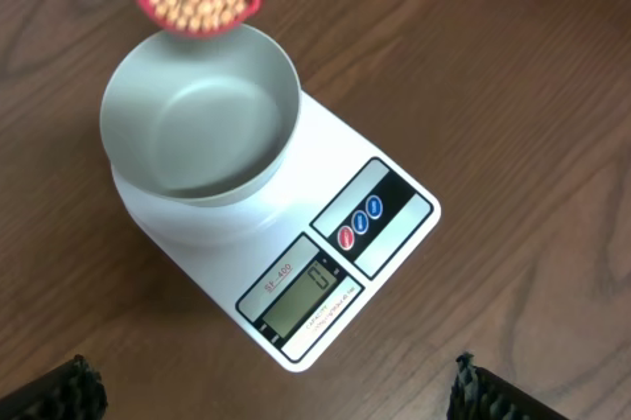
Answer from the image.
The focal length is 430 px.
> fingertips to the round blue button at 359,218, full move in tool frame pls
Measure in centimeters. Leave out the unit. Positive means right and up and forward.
[+5.4, -4.4, +19.5]
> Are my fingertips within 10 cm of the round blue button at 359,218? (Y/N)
N
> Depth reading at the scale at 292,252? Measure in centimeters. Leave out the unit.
28.6
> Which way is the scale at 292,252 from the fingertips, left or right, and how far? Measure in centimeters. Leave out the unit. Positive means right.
+0.8
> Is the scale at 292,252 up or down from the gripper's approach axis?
down
